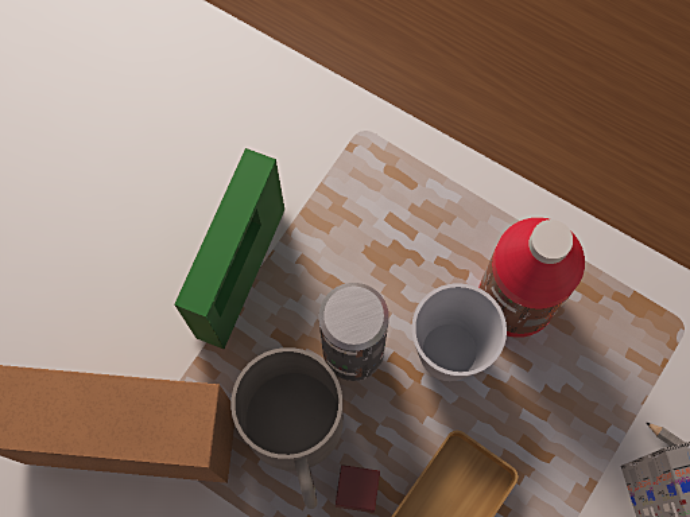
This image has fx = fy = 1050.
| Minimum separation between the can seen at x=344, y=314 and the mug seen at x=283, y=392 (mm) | 9 |
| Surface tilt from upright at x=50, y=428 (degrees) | 90 |
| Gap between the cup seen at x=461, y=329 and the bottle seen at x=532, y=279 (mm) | 5 |
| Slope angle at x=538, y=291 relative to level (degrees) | 57 |
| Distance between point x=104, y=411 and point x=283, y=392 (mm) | 177 |
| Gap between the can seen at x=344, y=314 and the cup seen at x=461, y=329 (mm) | 19 |
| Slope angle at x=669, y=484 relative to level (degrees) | 89 |
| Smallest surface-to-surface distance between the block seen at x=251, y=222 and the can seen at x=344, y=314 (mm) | 79 |
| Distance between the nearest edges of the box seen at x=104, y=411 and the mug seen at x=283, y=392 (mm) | 6 |
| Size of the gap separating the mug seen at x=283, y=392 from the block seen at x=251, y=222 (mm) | 44 |
